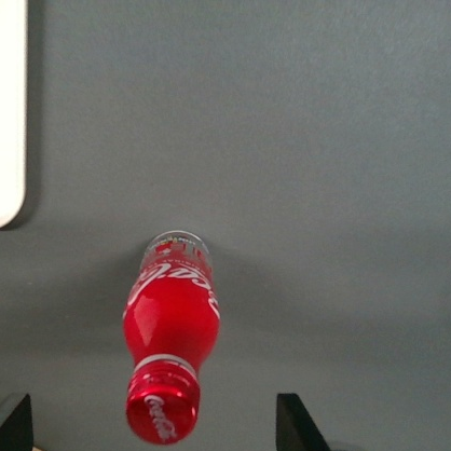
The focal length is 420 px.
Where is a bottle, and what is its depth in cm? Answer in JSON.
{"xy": [172, 317], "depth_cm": 19.3}
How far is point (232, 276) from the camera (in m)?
0.32
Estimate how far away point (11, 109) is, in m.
0.28
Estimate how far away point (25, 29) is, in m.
0.27
